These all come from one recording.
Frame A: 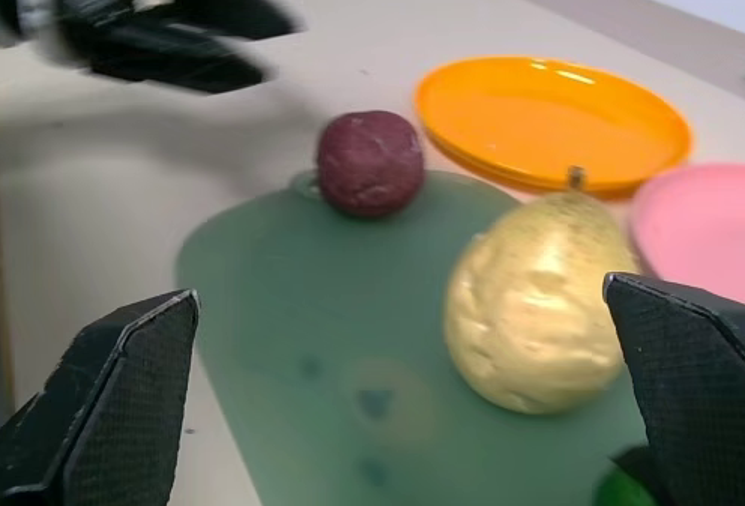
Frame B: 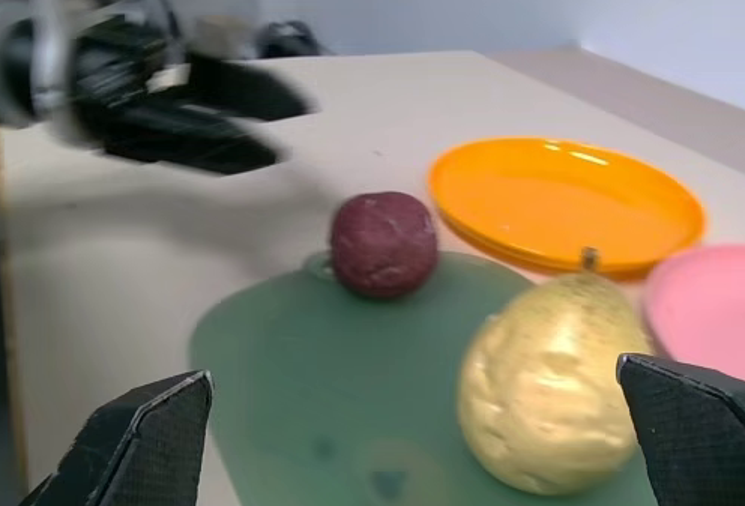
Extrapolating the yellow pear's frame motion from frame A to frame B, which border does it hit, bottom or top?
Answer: Bottom.
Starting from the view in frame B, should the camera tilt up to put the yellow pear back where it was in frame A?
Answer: No.
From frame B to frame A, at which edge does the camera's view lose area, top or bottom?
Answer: Top.
